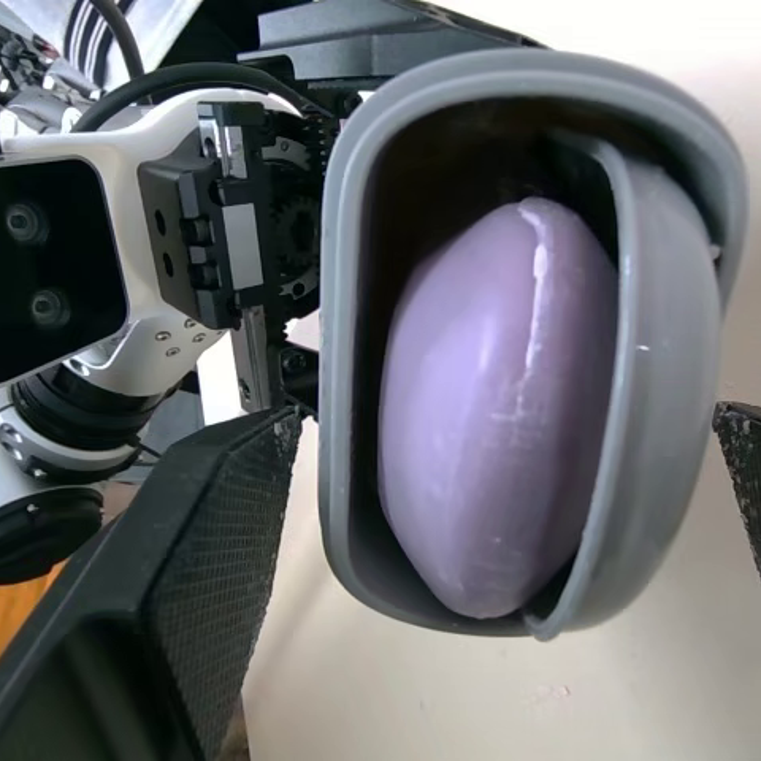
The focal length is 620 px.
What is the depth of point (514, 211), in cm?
6.4
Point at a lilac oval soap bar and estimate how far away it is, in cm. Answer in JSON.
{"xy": [500, 355], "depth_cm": 5.9}
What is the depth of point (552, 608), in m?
0.068
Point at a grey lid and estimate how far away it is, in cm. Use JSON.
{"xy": [655, 141], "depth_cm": 6.7}
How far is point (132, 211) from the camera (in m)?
0.147
